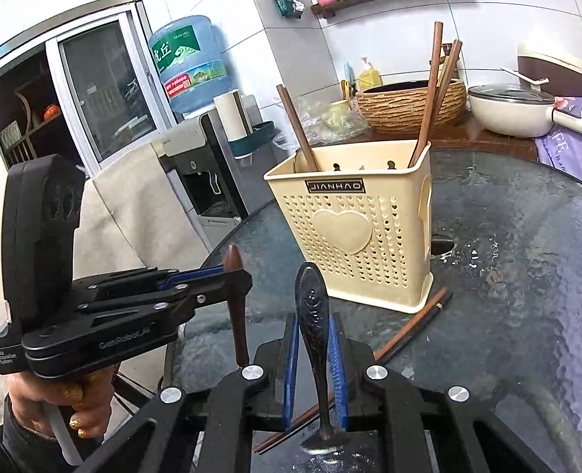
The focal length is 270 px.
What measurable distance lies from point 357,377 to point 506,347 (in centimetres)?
20.5

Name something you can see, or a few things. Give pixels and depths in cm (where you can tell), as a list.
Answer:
- dark metal-handled utensil (312,314): 12.7 cm
- glass table (552,319)

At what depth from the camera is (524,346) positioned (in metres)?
0.159

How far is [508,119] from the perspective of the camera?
1.547 feet

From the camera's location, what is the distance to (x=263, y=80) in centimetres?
89.6

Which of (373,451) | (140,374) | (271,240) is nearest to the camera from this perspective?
(373,451)

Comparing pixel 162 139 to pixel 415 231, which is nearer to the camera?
pixel 415 231

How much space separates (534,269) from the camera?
0.216 m

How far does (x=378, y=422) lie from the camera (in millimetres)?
60

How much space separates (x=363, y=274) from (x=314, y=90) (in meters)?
0.980

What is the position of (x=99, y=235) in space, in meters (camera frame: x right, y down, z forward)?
(-0.756, -0.016, 0.863)

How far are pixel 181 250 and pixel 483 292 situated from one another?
3.854ft

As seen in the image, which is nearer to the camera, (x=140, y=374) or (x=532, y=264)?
(x=532, y=264)

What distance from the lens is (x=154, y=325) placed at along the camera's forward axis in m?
0.107

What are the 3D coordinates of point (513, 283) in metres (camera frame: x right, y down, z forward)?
(0.244, 0.049, 0.218)

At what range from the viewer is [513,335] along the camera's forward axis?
6.89 inches

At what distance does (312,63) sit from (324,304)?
1135mm

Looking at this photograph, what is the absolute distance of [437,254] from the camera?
303 mm
